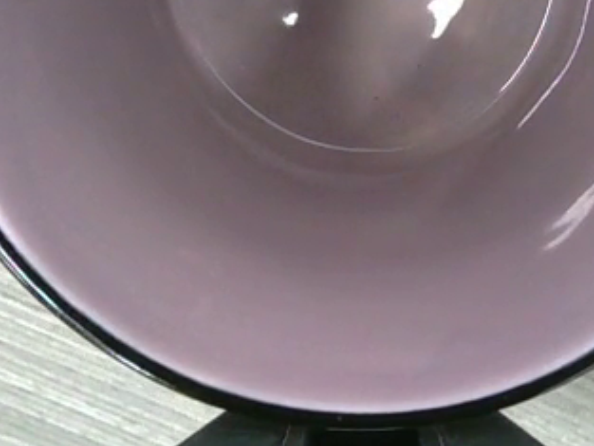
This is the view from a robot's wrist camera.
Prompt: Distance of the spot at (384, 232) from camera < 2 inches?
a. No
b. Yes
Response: a.

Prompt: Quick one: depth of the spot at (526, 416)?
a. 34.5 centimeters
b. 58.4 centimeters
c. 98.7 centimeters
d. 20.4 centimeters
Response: d.

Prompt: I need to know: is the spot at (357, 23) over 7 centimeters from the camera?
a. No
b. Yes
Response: b.

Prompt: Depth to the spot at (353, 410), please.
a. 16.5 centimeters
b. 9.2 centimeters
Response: b.

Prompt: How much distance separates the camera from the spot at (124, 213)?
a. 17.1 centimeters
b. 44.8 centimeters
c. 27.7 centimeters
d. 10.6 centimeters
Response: d.

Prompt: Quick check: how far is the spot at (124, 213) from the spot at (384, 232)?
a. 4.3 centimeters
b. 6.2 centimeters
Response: a.

